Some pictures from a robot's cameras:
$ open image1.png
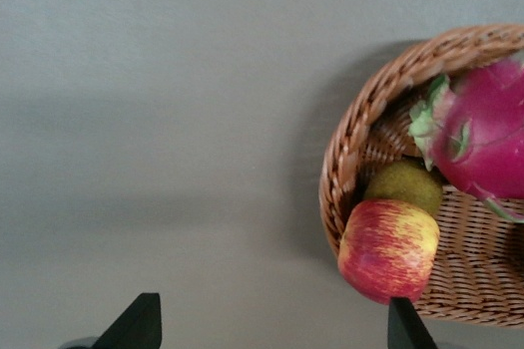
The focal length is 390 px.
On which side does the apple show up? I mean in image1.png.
right
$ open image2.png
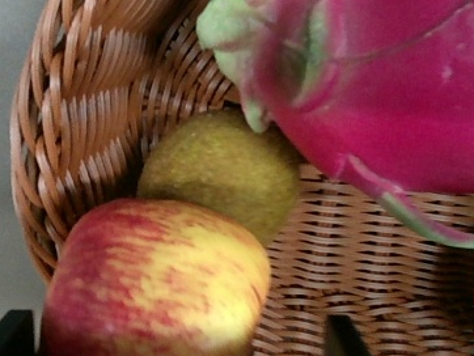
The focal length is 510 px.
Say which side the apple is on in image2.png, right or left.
left
